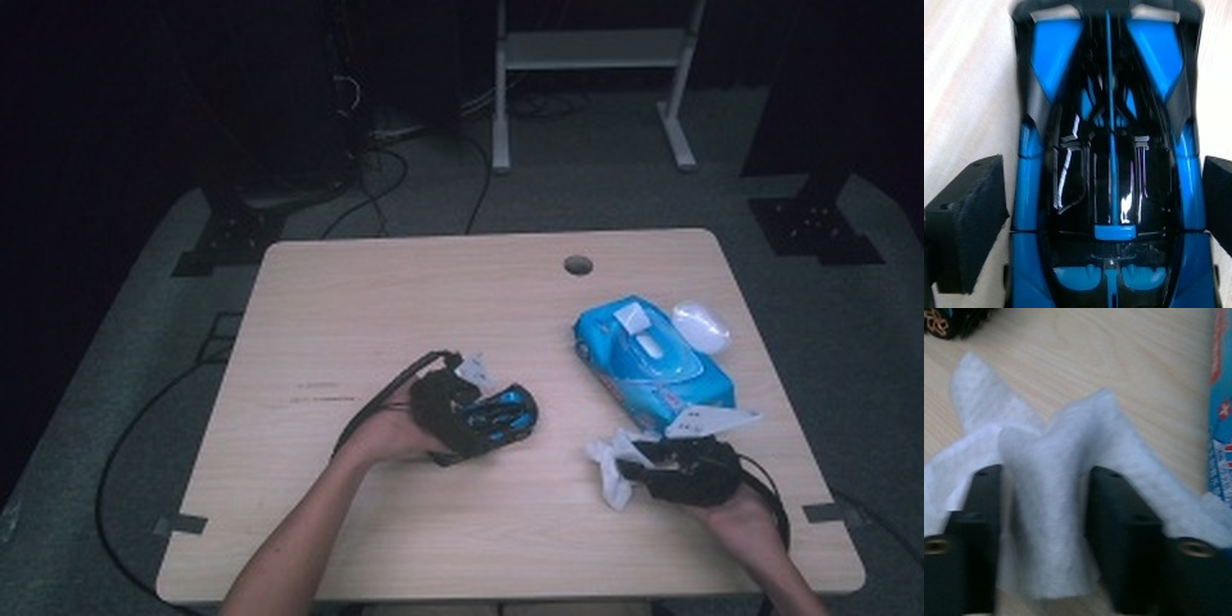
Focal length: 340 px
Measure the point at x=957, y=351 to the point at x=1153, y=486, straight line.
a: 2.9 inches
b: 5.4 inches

b

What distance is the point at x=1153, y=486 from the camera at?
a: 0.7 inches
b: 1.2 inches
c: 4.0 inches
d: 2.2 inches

c

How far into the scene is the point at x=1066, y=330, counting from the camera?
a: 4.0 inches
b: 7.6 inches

b

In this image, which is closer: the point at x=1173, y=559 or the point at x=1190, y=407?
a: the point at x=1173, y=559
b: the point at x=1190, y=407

a

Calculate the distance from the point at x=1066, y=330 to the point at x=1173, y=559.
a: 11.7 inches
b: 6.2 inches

b

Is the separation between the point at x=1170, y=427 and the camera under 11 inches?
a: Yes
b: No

a

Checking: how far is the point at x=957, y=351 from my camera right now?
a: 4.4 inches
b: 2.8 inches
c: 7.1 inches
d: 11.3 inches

c

